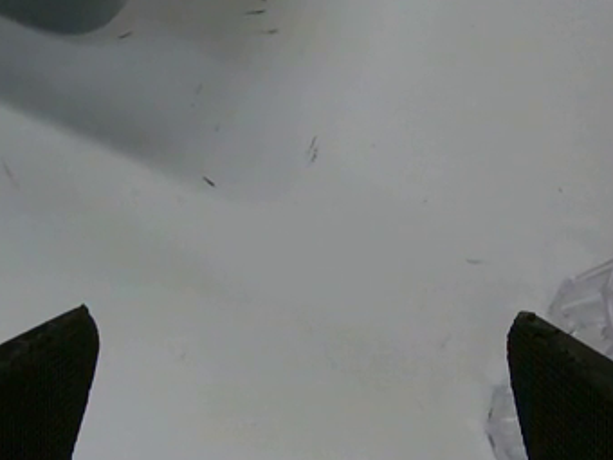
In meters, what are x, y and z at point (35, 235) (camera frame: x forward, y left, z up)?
(0.324, 0.123, -0.003)

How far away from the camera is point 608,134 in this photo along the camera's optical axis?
0.519m

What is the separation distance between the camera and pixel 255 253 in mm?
369

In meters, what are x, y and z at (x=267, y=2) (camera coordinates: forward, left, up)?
(0.420, 0.023, 0.134)

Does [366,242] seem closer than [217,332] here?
No

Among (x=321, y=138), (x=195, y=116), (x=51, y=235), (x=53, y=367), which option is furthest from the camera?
(x=321, y=138)

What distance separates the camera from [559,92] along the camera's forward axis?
510 millimetres

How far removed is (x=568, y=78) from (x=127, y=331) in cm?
37.2

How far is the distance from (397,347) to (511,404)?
76 millimetres

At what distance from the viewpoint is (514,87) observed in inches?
19.32

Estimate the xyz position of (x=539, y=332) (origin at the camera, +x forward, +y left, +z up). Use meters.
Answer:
(0.127, -0.042, -0.019)

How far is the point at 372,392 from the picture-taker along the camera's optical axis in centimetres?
37.4

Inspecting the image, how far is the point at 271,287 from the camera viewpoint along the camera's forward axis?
0.367 metres

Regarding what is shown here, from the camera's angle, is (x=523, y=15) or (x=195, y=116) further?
(x=523, y=15)

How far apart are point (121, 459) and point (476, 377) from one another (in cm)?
20.2

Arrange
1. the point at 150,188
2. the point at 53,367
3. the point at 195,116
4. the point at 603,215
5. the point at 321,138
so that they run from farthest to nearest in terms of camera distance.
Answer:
1. the point at 603,215
2. the point at 321,138
3. the point at 195,116
4. the point at 150,188
5. the point at 53,367

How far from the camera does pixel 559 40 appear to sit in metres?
0.528

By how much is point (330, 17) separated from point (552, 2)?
20.6 cm

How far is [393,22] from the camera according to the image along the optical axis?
0.460 metres

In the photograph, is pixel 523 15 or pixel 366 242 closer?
pixel 366 242

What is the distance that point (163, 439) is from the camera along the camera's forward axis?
322mm

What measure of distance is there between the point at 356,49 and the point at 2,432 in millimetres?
368

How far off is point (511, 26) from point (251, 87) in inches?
8.71
